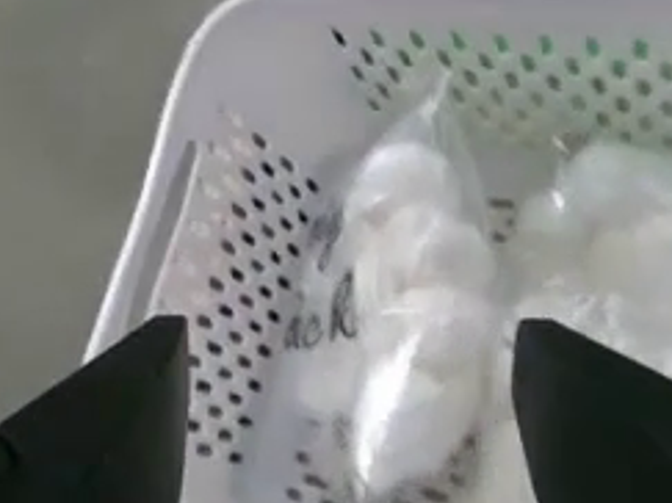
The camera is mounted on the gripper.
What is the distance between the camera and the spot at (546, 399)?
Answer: 0.099 m
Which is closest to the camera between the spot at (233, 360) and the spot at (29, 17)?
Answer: The spot at (233, 360)
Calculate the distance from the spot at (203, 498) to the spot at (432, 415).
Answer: 0.073 m
